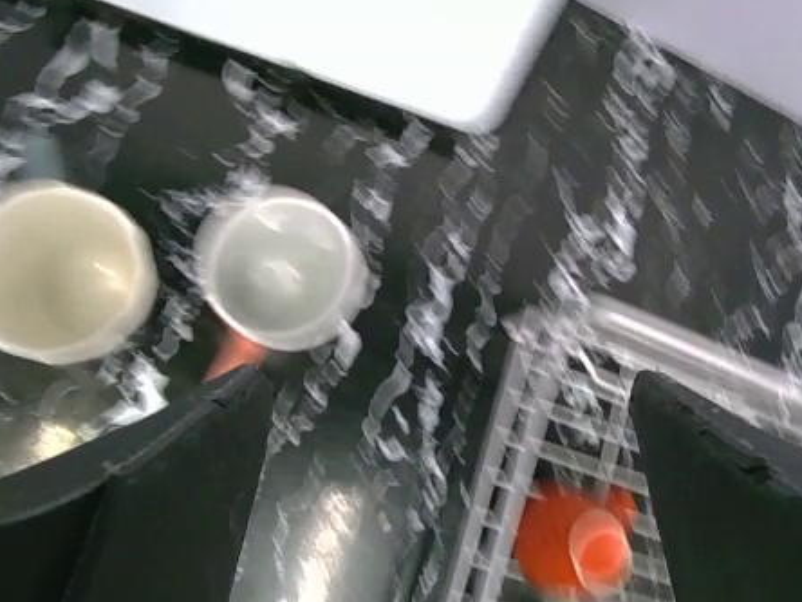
Which way is the mug near (x=49, y=270) from the gripper, left or right?
left
Still short of the mug near (x=49, y=270) after the jaws advance 10 cm straight ahead? (yes/no)
yes
